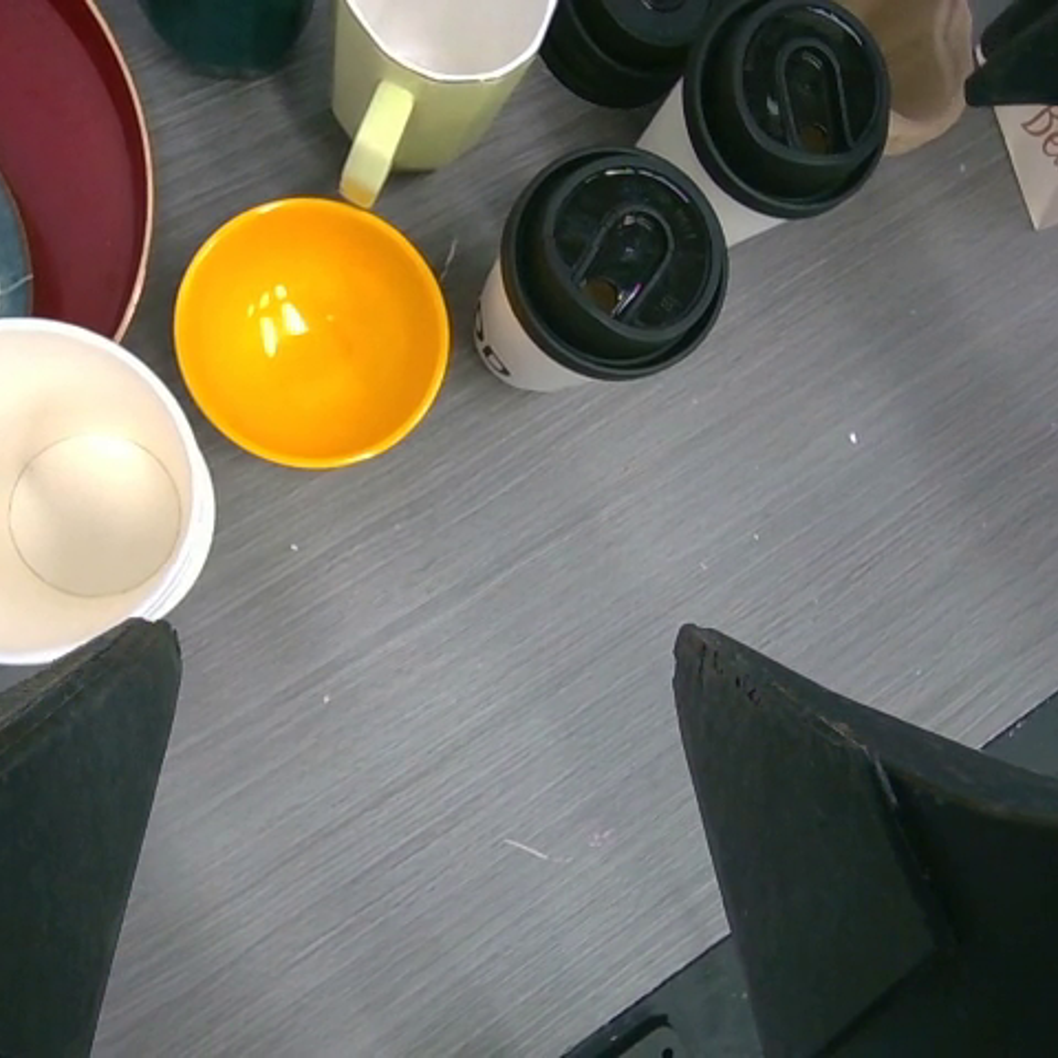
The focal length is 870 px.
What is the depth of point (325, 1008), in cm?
40.7
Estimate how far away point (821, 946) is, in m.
0.09
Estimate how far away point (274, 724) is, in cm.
40.5
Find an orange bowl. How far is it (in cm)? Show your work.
Location: (311, 309)
Edge pixels: (175, 333), (448, 333)
Size in the image = 448 − 175 = 273 px
Actual size ≈ 11.1 cm
Depth = focal length × actual size / size in the image = 870 × 11.1 / 273 = 35.4 cm
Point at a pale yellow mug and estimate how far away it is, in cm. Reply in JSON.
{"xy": [428, 71], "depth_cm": 31.6}
